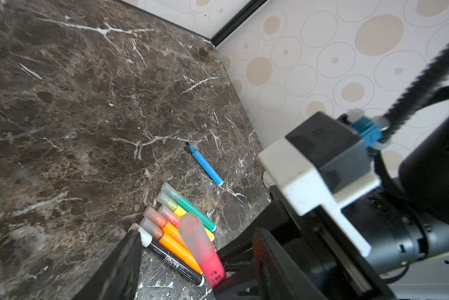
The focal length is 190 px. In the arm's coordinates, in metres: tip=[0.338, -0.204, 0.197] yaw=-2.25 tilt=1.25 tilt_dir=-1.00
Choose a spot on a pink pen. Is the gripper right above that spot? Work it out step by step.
Pink pen: at (191, 229)
Going straight down, the gripper lands at: (78, 263)
Error right in the picture ≈ 0.014 m
Error up in the picture ≈ 0.009 m
Picture right, in the arm's axes = (cos(yaw), sin(yaw)) = (cos(-2.25), sin(-2.25)) = (-0.628, -0.778)
Picture up, in the arm's axes = (-sin(yaw), cos(yaw)) = (0.778, -0.628)
Move = error right × picture right + error up × picture up = 0.014 × (-0.628, -0.778) + 0.009 × (0.778, -0.628) = (-0.002, -0.017) m
Goal = tip + move = (0.338, -0.204) + (-0.002, -0.017) = (0.336, -0.221) m
Distance to move = √((-0.002)² + (-0.017)²) = 0.017 m
Lined up (within 0.02 m)? 0.017 < 0.02, so yes
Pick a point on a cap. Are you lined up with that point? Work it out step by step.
Cap: at (152, 229)
Going straight down, the gripper lands at: (78, 263)
Error right in the picture ≈ 0.081 m
Error up in the picture ≈ 0.042 m
Picture right, in the arm's axes = (cos(yaw), sin(yaw)) = (cos(-2.25), sin(-2.25)) = (-0.628, -0.778)
Picture up, in the arm's axes = (-sin(yaw), cos(yaw)) = (0.778, -0.628)
Move = error right × picture right + error up × picture up = 0.081 × (-0.628, -0.778) + 0.042 × (0.778, -0.628) = (-0.018, -0.089) m
Goal = tip + move = (0.338, -0.204) + (-0.018, -0.089) = (0.320, -0.293) m
Distance to move = √((-0.018)² + (-0.089)²) = 0.091 m
Lined up (within 0.02 m)? 0.091 ≥ 0.02, so no
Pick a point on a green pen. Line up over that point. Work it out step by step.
Green pen: at (167, 188)
Going straight down, the gripper lands at: (78, 263)
Error right in the picture ≈ 0.099 m
Error up in the picture ≈ 0.102 m
Picture right, in the arm's axes = (cos(yaw), sin(yaw)) = (cos(-2.25), sin(-2.25)) = (-0.628, -0.778)
Picture up, in the arm's axes = (-sin(yaw), cos(yaw)) = (0.778, -0.628)
Move = error right × picture right + error up × picture up = 0.099 × (-0.628, -0.778) + 0.102 × (0.778, -0.628) = (0.017, -0.141) m
Goal = tip + move = (0.338, -0.204) + (0.017, -0.141) = (0.355, -0.345) m
Distance to move = √(0.017² + (-0.141)²) = 0.142 m
Lined up before moving (within 0.02 m)? 0.142 ≥ 0.02, so no
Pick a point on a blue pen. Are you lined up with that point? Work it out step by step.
Blue pen: at (197, 155)
Going straight down, the gripper lands at: (78, 263)
Error right in the picture ≈ 0.166 m
Error up in the picture ≈ 0.191 m
Picture right, in the arm's axes = (cos(yaw), sin(yaw)) = (cos(-2.25), sin(-2.25)) = (-0.628, -0.778)
Picture up, in the arm's axes = (-sin(yaw), cos(yaw)) = (0.778, -0.628)
Move = error right × picture right + error up × picture up = 0.166 × (-0.628, -0.778) + 0.191 × (0.778, -0.628) = (0.044, -0.249) m
Goal = tip + move = (0.338, -0.204) + (0.044, -0.249) = (0.382, -0.453) m
Distance to move = √(0.044² + (-0.249)²) = 0.253 m
Lined up (within 0.02 m)? 0.253 ≥ 0.02, so no
